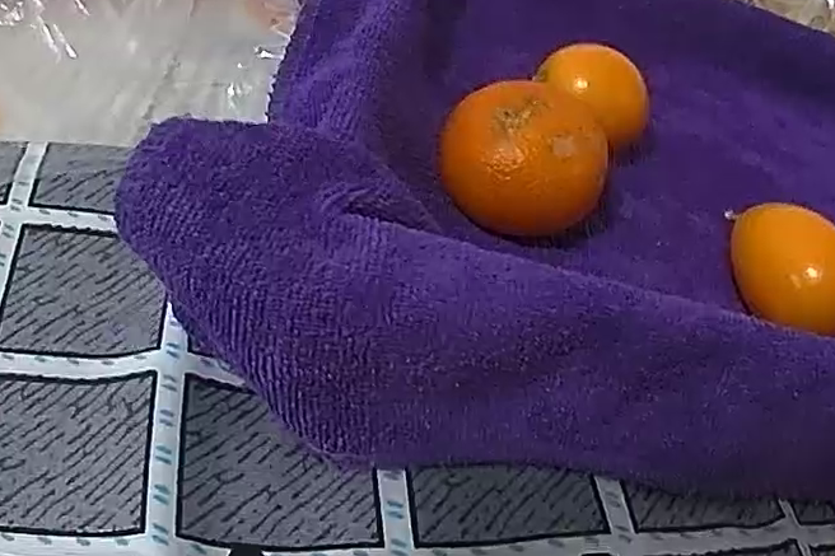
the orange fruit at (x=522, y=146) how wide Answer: About 4.0 centimeters across.
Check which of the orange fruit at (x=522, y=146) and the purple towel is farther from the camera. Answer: Farther: the orange fruit
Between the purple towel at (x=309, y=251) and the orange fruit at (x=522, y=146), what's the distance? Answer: Around 7.0 centimeters, point to point.
